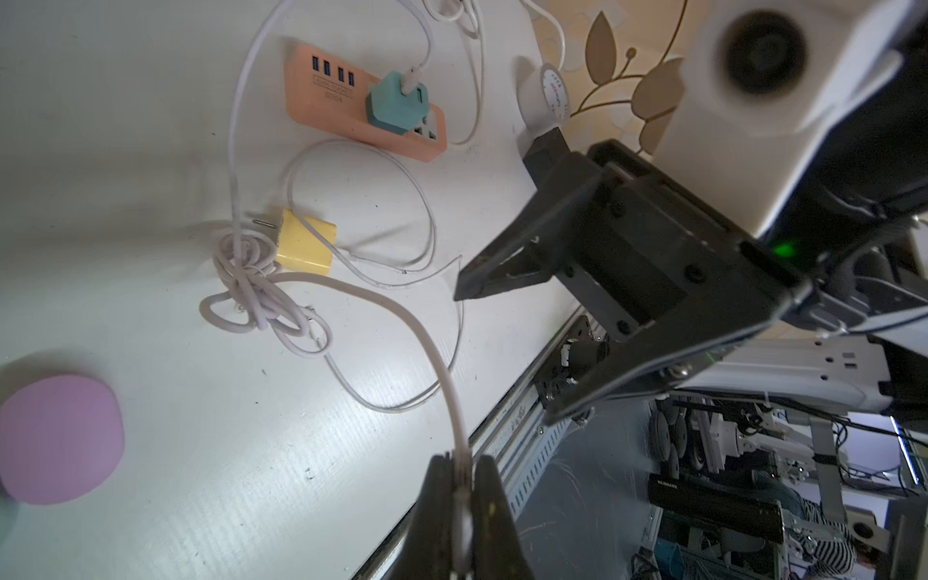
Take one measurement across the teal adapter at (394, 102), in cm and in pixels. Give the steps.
Real size: about 5.1 cm
Edges: (370, 91), (424, 117)
Size in the image = sqrt((424 - 370)^2 + (117 - 91)^2) = 60 px
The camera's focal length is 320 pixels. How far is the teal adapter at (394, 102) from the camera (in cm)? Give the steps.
Depth = focal length * real size / size in the image = 320 * 5.1 / 60 = 27.2 cm
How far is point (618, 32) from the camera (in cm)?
59.0
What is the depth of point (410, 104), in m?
0.278
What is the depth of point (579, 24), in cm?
62.2
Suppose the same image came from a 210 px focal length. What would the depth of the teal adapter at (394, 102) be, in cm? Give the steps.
Depth = focal length * real size / size in the image = 210 * 5.1 / 60 = 17.9 cm
